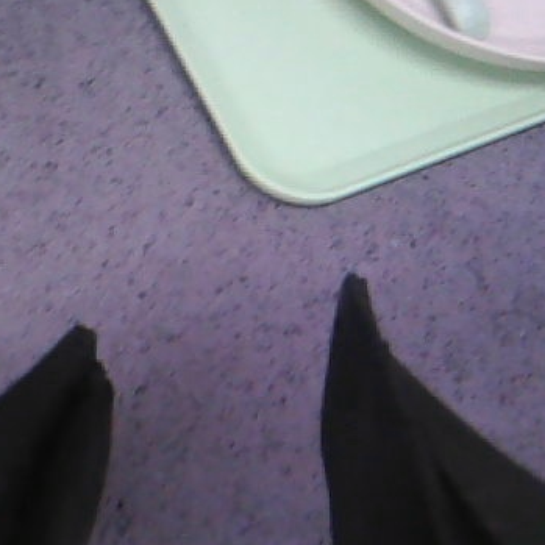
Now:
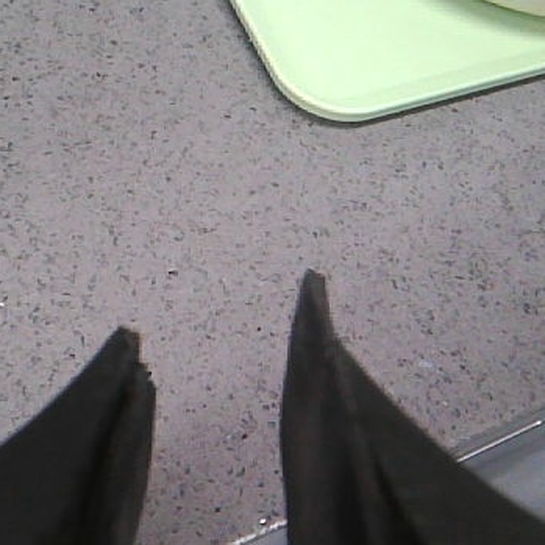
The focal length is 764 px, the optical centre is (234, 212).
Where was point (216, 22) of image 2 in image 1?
[172, 91]
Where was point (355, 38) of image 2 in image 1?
[320, 101]
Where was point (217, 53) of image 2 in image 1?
[175, 128]
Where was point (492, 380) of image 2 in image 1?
hidden
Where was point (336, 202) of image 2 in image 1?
[306, 294]
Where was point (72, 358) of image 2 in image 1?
hidden
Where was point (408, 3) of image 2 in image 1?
[375, 56]
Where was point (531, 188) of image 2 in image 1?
[506, 261]
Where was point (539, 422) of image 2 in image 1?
hidden
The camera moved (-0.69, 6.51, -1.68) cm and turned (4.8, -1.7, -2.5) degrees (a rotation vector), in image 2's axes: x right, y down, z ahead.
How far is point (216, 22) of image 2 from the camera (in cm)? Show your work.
In image 1: (172, 91)
Lens distortion: small
Corrected for the turn = (172, 91) rotated by (-4.8, 1.7, 2.5) degrees = (199, 154)
Parallax in y = 154 - 22 = 132 px
Pixels from centre = 154 - 212 = -58 px
Depth = (focal length × move down - pixels from centre × move ahead) / parallax = (764 × 6.51 - (-58) × (-1.68)) / 132 = (4973.64 - 97.44) / 132 = 4876.2 / 132 = 36.9 cm
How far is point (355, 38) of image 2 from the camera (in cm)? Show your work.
In image 1: (320, 101)
Lens distortion: small
Corrected for the turn = (320, 101) rotated by (-4.8, 1.7, 2.5) degrees = (346, 170)
Parallax in y = 170 - 38 = 132 px
Pixels from centre = 170 - 212 = -42 px
Depth = (focal length × move down - pixels from centre × move ahead) / parallax = (764 × 6.51 - (-42) × (-1.68)) / 132 = (4973.64 - 70.56) / 132 = 4903.08 / 132 = 37.1 cm
